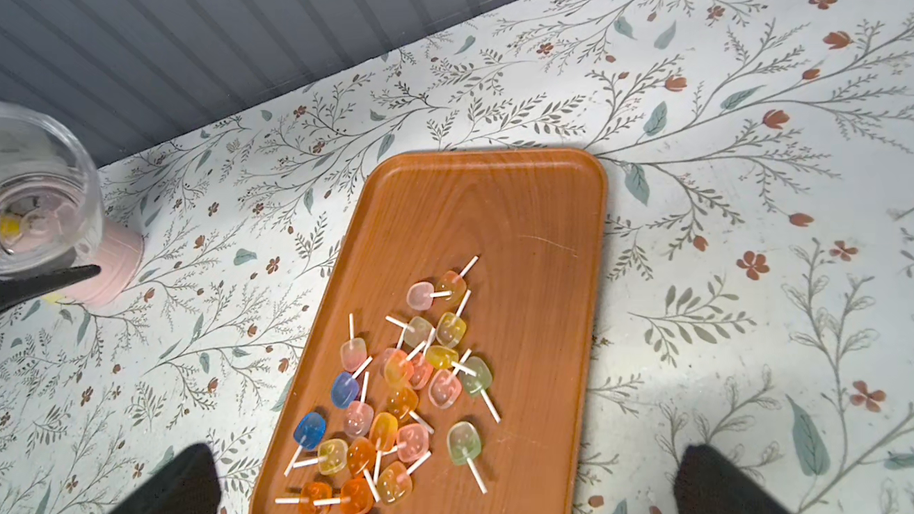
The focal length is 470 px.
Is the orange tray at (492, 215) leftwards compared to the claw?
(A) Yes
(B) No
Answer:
B
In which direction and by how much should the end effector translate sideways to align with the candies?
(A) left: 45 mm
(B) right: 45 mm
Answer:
A
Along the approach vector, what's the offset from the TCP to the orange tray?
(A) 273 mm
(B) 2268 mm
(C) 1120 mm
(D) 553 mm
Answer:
A
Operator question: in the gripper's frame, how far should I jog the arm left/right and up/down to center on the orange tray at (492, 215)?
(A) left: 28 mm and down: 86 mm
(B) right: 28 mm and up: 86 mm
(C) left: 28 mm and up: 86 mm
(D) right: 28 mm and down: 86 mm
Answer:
D
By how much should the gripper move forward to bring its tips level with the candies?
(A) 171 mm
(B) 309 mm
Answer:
A
